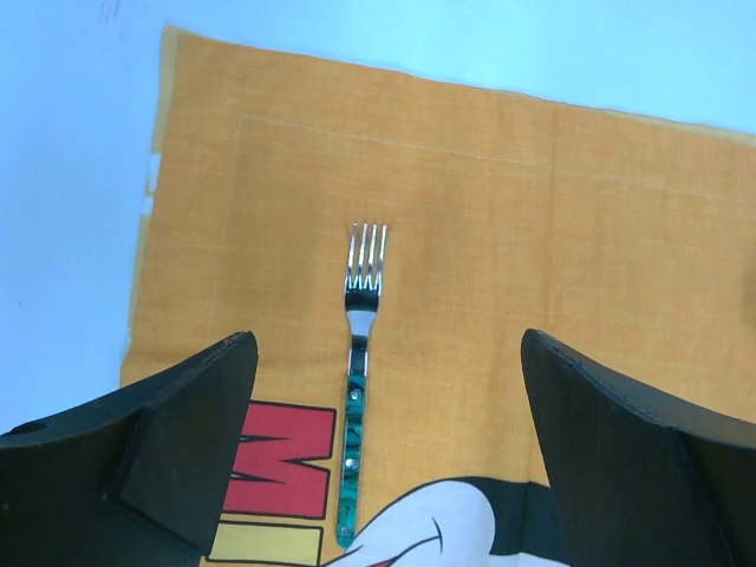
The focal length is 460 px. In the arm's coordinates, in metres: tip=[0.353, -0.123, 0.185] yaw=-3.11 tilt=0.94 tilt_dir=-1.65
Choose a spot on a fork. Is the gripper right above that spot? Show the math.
Fork: pixel (363, 284)
Where the gripper would land: (353, 328)
Offset right in the picture ≈ 0.006 m
Offset up in the picture ≈ 0.030 m
Picture right, in the arm's axes = (cos(yaw), sin(yaw)) = (cos(-3.11), sin(-3.11)) = (-1.000, -0.032)
Picture up, in the arm's axes = (-sin(yaw), cos(yaw)) = (0.032, -1.000)
Move = offset right × picture right + offset up × picture up = 0.006 × (-1.000, -0.032) + 0.030 × (0.032, -1.000) = (-0.005, -0.030) m
New position = tip + move = (0.353, -0.123) + (-0.005, -0.030) = (0.348, -0.153) m
Distance to move = √((-0.005)² + (-0.030)²) = 0.030 m
Lined up (within 0.02 m)? 0.030 ≥ 0.02, so no
